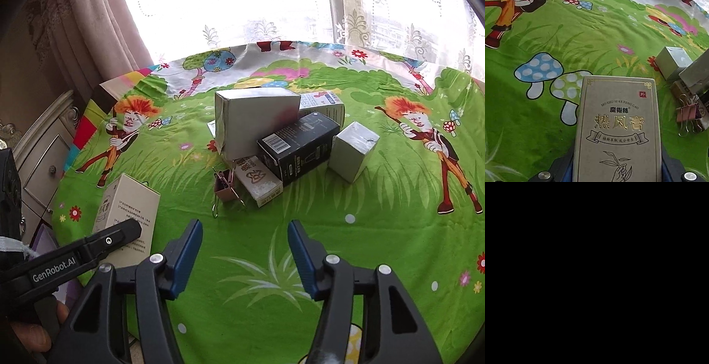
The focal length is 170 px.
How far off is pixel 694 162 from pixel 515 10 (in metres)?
0.338

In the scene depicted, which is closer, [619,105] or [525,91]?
[619,105]

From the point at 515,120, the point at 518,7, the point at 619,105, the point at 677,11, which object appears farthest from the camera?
the point at 677,11

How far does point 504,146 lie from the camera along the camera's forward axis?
0.406 feet

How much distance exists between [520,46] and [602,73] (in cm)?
10.8

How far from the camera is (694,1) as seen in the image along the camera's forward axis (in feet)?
1.447

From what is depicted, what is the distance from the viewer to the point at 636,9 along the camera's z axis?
0.352 m

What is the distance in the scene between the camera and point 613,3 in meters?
0.332

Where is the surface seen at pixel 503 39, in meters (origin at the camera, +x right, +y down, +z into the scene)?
(-0.123, -0.067, 0.186)

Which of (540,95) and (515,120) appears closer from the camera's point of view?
(515,120)

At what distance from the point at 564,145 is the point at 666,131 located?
0.120 meters

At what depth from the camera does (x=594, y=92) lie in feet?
0.361

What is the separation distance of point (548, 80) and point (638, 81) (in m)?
0.099

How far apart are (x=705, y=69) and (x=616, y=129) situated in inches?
6.16

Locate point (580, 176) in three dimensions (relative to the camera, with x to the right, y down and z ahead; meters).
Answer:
(-0.010, 0.047, 0.084)

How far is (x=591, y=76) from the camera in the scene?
0.116m

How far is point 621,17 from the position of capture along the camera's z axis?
0.983 ft

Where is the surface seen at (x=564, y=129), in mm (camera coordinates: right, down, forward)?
(-30, 35, 149)

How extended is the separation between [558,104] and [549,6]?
0.615 ft

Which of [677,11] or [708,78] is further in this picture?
[677,11]

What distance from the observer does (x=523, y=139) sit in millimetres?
132

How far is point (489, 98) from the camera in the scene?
0.458 feet

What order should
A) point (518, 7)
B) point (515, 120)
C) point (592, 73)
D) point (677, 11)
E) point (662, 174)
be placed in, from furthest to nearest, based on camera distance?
1. point (677, 11)
2. point (518, 7)
3. point (592, 73)
4. point (515, 120)
5. point (662, 174)
